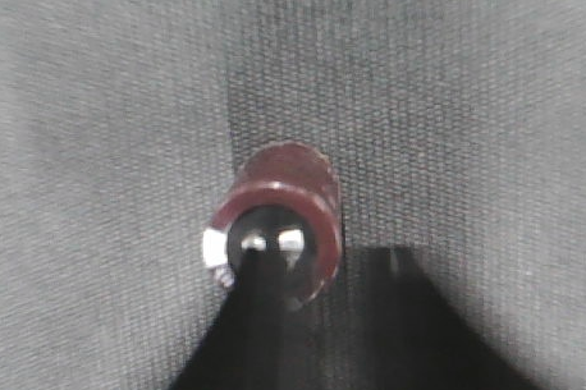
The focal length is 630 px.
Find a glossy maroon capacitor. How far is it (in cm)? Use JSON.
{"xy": [280, 205], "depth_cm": 10.7}
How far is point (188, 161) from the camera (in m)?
0.169
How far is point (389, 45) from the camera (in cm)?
16.2
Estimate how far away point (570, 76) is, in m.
0.161
